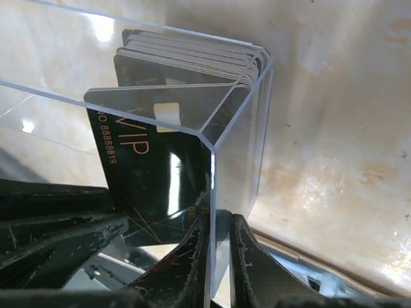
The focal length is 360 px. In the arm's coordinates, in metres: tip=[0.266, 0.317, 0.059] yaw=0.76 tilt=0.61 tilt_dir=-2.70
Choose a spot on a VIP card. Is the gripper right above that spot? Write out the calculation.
VIP card: pixel (145, 169)
Where the gripper would land: (255, 183)
Offset right in the picture ≈ -0.024 m
Offset up in the picture ≈ 0.026 m
Picture right, in the arm's axes = (cos(yaw), sin(yaw)) = (cos(0.76), sin(0.76)) = (0.725, 0.689)
Picture up, in the arm's axes = (-sin(yaw), cos(yaw)) = (-0.689, 0.725)
Move = offset right × picture right + offset up × picture up = -0.024 × (0.725, 0.689) + 0.026 × (-0.689, 0.725) = (-0.035, 0.002) m
Target = tip + move = (0.266, 0.317) + (-0.035, 0.002) = (0.231, 0.319) m
Length of the move = √((-0.035)² + 0.002²) = 0.035 m
Lined up (within 0.02 m)? 0.035 ≥ 0.02, so no
